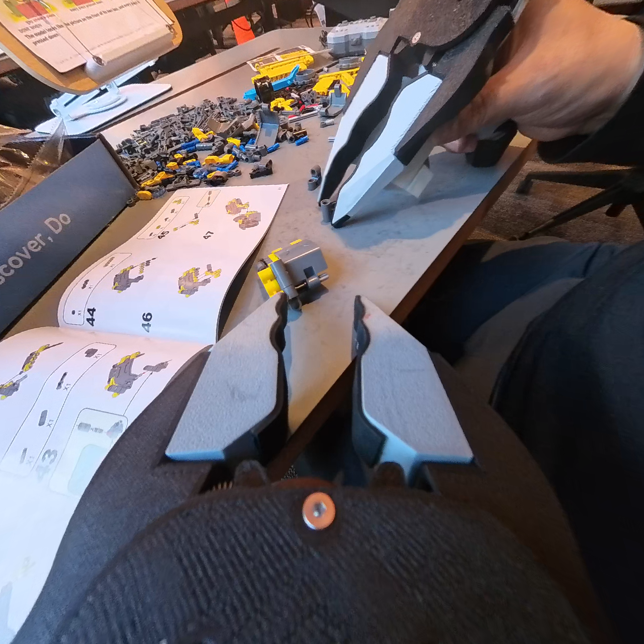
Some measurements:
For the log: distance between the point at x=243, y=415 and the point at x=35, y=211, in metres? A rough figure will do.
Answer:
The real-world distance between the point at x=243, y=415 and the point at x=35, y=211 is approximately 0.27 metres.
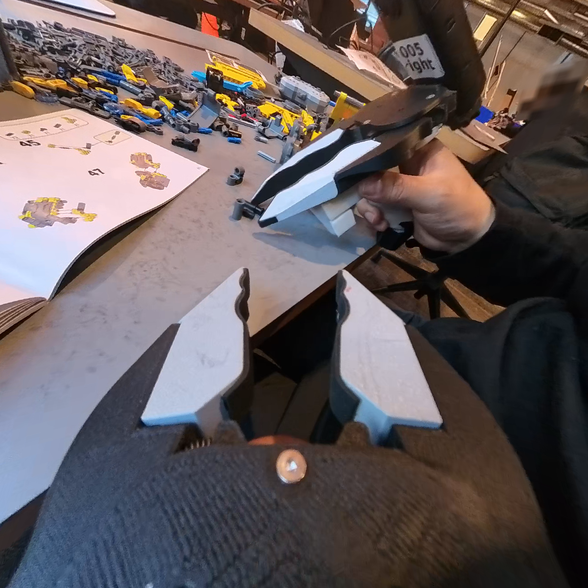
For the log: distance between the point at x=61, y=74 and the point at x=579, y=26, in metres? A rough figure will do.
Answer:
The real-world distance between the point at x=61, y=74 and the point at x=579, y=26 is approximately 7.54 metres.
